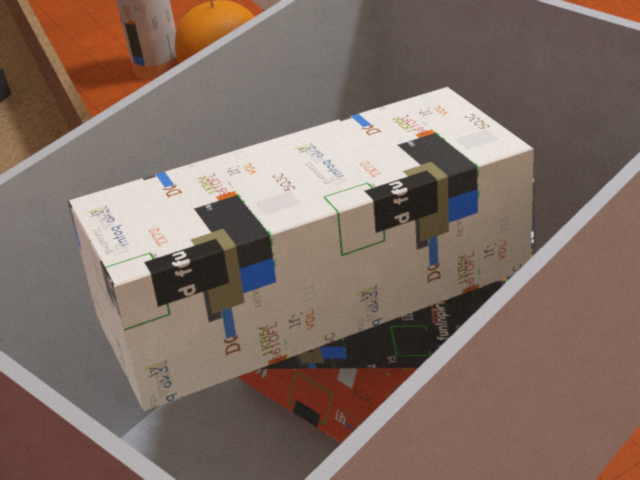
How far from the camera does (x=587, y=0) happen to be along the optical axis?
3.501 feet

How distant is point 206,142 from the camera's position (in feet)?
2.146

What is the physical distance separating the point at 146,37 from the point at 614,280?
0.597m

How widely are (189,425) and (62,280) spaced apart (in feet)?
0.483

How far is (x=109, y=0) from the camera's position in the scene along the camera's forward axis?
1170 millimetres

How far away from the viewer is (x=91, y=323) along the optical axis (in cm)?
63.8

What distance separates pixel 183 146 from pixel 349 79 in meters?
0.151

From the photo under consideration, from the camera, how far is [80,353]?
25.23 inches

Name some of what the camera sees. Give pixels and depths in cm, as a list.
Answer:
- box (302,240): 48.3 cm

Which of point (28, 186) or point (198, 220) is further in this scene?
point (28, 186)

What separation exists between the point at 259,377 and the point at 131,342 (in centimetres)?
23.2

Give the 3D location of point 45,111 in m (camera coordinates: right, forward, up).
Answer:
(-0.254, 1.007, 0.119)

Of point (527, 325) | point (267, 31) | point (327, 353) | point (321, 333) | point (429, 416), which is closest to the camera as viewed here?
point (429, 416)

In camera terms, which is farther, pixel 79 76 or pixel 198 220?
pixel 79 76

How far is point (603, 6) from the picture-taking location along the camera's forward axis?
1.055 meters

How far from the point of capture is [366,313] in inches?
20.49

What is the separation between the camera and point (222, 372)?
50.0 cm

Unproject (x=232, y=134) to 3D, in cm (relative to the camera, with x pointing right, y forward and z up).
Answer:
(-5.4, 66.9, 6.5)
